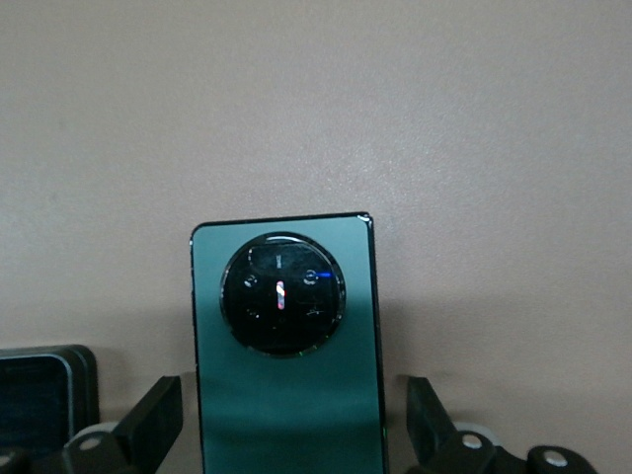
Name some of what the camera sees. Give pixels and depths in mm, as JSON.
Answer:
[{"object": "dark-green phone", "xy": [287, 396], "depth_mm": 139}]

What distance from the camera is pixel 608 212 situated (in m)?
0.153

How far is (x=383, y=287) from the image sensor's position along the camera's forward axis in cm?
15.5

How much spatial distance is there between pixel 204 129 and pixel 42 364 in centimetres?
11.1

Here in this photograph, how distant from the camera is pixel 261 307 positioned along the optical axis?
138 mm

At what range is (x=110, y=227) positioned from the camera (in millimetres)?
160

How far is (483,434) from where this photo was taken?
10.5cm

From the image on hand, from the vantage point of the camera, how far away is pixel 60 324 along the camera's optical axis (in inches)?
6.25

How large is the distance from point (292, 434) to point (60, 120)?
6.30 inches

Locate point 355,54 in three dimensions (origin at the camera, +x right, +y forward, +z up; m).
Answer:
(0.015, 0.159, 0.078)

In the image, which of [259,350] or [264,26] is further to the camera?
[264,26]

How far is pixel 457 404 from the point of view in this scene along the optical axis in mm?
152

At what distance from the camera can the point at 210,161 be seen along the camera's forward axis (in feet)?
0.522

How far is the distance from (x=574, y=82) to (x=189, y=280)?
178 mm

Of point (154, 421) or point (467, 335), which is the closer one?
point (154, 421)

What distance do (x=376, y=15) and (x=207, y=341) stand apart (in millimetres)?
148

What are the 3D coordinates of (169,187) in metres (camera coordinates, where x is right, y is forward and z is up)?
(-0.063, 0.159, 0.023)
